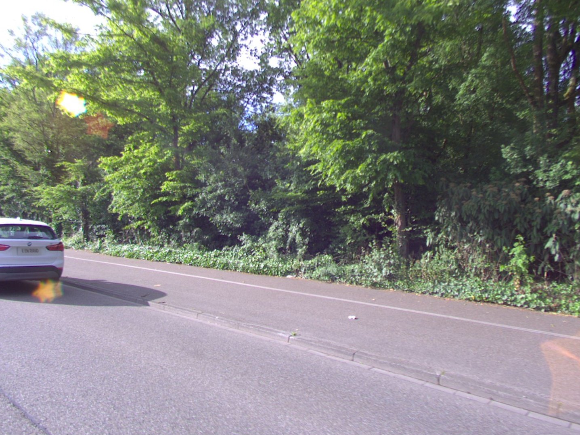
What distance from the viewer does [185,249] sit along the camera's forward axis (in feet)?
44.1

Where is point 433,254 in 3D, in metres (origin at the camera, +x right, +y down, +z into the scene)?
(4.11, 1.03, 11.78)

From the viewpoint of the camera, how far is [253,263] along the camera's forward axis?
12.0 m

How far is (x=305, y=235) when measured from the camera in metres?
12.7

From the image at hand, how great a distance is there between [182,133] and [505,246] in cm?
1340

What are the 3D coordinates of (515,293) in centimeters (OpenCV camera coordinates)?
(430, 141, 794)

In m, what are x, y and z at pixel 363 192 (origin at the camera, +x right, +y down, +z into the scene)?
(2.03, -0.67, 11.26)

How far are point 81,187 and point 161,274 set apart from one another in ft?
39.8

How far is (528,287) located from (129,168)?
51.7 ft

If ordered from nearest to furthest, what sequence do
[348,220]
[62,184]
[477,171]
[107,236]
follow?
[348,220] → [477,171] → [107,236] → [62,184]

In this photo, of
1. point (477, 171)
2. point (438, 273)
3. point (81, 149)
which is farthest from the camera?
point (81, 149)

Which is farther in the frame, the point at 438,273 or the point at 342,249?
the point at 342,249

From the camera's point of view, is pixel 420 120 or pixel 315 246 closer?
pixel 420 120

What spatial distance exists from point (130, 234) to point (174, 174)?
5.49 metres

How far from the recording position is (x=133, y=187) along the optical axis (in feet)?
52.4

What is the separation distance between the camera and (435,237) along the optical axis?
1107 cm

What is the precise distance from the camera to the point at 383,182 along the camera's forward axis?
9.27m

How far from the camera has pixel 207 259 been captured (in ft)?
43.4

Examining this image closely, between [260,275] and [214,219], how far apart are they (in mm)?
4524

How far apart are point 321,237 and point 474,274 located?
4.67 metres

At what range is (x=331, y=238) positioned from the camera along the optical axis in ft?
41.6

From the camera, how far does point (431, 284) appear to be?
9.04m

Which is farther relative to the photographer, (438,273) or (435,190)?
(435,190)
